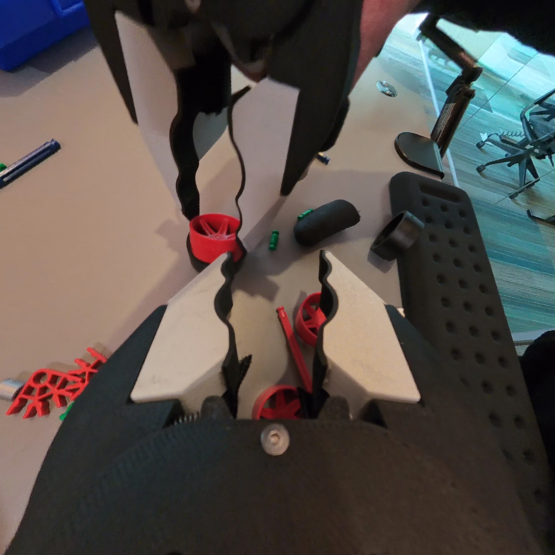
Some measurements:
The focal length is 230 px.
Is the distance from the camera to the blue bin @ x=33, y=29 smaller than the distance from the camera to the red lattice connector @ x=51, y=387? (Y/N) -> N.
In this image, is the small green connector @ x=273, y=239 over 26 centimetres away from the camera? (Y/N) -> N.
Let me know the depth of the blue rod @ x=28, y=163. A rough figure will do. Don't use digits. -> Seventeen centimetres.
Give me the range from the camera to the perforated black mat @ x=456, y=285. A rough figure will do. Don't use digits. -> Twenty-one centimetres.
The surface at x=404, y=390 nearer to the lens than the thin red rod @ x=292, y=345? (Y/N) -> Y.
